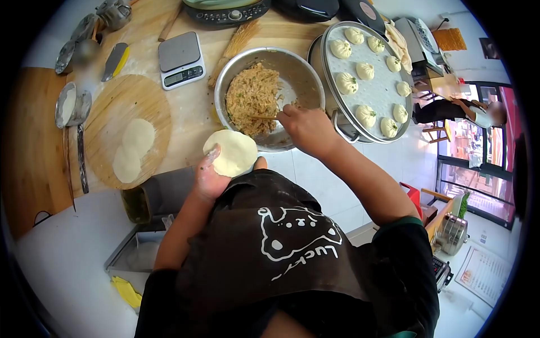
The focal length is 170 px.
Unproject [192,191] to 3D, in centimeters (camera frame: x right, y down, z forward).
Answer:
(-15.7, 3.2, 36.6)

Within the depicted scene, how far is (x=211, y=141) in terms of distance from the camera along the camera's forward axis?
0.361m

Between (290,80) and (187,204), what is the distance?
1.404 ft

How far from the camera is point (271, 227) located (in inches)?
9.50

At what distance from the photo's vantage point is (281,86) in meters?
0.452

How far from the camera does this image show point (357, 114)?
41.5 cm

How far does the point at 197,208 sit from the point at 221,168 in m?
0.106

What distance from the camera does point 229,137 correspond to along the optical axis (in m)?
0.353

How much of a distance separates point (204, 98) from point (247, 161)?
0.761 feet

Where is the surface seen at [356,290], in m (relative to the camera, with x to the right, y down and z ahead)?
(0.103, 0.125, 0.139)

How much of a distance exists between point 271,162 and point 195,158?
92.4cm

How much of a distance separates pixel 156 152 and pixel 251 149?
278 millimetres

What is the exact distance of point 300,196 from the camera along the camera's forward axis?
42.5 cm

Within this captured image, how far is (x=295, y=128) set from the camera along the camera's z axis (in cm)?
30.1

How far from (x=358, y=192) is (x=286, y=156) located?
1093mm

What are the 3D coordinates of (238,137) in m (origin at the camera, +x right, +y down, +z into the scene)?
(-0.050, -0.083, 0.356)

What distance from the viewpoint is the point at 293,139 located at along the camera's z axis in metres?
0.319

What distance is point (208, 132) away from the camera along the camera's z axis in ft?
1.480
